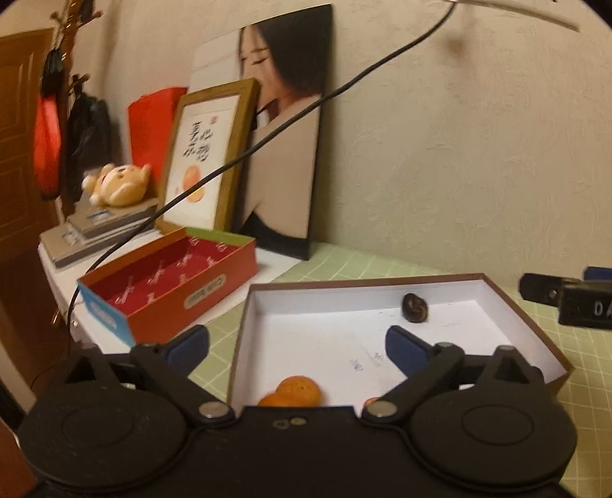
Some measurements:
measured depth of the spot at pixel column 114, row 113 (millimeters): 890
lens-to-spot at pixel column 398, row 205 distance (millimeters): 482
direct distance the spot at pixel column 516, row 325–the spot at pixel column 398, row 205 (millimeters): 292
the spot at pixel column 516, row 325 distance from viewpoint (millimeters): 271
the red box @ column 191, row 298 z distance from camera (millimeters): 335
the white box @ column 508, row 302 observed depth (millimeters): 290
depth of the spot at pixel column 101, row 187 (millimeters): 629
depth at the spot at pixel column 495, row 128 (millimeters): 337
